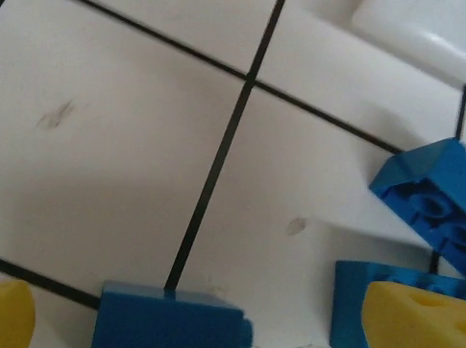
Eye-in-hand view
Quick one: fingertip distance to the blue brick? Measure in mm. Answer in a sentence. The blue brick is located 17 mm from the end effector's fingertips.
